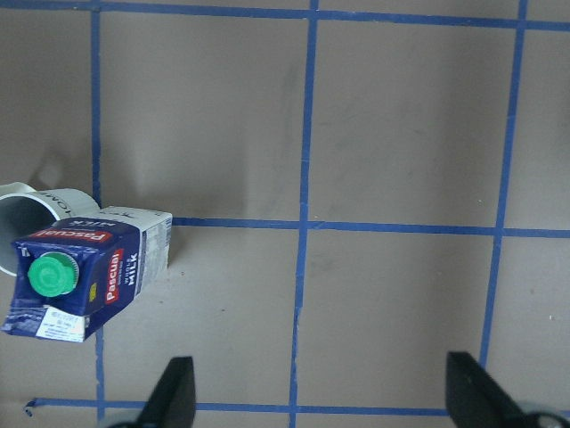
Input: In this image, is pixel (314, 135) over 46 inches away from the camera? Reply YES or NO.
Output: NO
Input: Distance of pixel (445, 150) from the lens?
Output: 19.1 inches
Input: Estimate depth: pixel (38, 412).
Output: 20.7 inches
Input: How far away from the viewer does pixel (355, 15) sit?
Output: 18.2 inches
Input: How far is it from pixel (134, 127) over to pixel (355, 15)?
Output: 11.0 inches
Input: Could you estimate how far pixel (297, 325) is from the camera?
Output: 20.2 inches
Input: From the camera, how far is pixel (201, 50)?
Output: 18.3 inches
Input: How far is pixel (134, 127) from where the picture was taken?
Output: 18.8 inches
